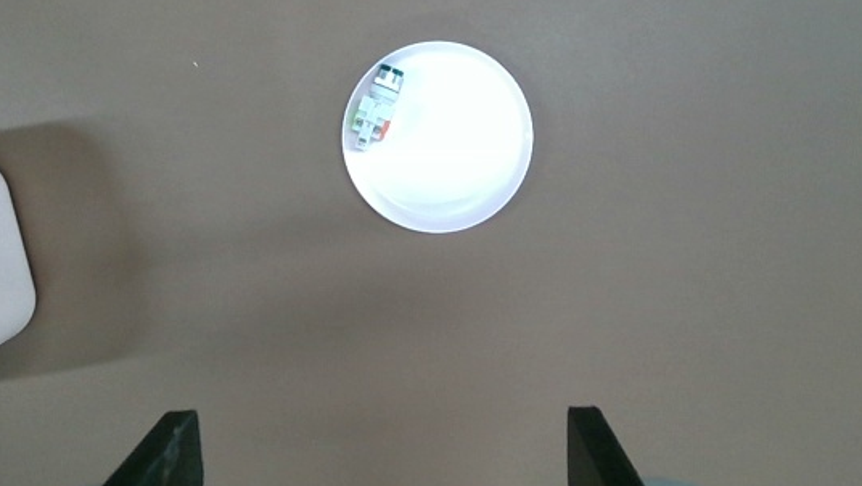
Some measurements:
How wide must the gripper open to fit around the pink plate?
(a) 25.4 in
(b) 7.3 in
(c) 3.9 in
(d) 13.6 in
-> b
What's the depth of the small white-and-green component in this frame?
(a) 111.2 in
(b) 22.9 in
(c) 65.7 in
(d) 38.8 in
-> b
